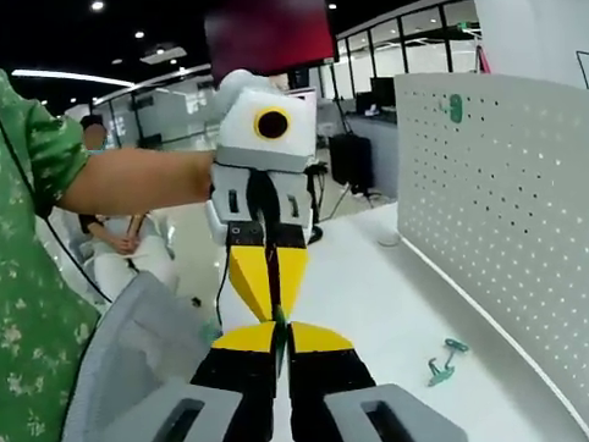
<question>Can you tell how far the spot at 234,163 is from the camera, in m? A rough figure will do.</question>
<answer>It's 0.20 m away.</answer>
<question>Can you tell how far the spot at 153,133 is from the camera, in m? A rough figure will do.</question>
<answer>It's 5.04 m away.</answer>
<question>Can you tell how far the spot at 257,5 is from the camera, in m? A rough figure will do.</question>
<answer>It's 0.59 m away.</answer>
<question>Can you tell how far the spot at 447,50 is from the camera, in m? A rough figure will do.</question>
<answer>It's 2.66 m away.</answer>
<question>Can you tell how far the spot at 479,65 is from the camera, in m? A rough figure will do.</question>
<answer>It's 1.66 m away.</answer>
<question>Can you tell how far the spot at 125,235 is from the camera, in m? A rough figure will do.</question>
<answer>It's 1.01 m away.</answer>
